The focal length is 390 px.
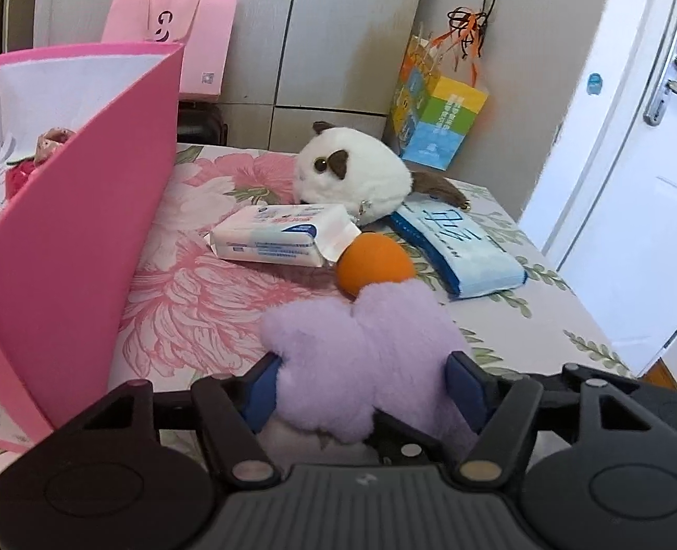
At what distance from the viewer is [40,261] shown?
88 millimetres

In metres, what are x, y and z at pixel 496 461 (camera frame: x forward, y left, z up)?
(0.061, -0.028, -0.034)

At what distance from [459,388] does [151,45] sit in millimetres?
322

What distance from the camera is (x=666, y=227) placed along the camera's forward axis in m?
0.632

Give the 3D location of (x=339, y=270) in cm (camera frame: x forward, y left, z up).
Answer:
(23.0, 0.0, 0.3)

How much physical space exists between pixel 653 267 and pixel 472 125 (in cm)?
57.0

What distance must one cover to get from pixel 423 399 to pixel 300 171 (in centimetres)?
18.1

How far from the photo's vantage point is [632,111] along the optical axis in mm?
461

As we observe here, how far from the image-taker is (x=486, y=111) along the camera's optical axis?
0.660m

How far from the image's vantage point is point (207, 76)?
0.734 m

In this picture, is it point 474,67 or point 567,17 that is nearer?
point 567,17

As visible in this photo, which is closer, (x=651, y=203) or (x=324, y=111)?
(x=651, y=203)

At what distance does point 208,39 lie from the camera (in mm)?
706

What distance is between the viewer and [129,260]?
194mm

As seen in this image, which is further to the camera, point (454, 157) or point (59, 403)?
point (454, 157)

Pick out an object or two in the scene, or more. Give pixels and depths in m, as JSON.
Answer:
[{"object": "purple plush", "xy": [359, 357], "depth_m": 0.144}, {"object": "pink box", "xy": [73, 237], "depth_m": 0.112}]

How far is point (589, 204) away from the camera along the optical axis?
0.578 meters

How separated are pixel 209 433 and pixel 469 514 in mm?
54
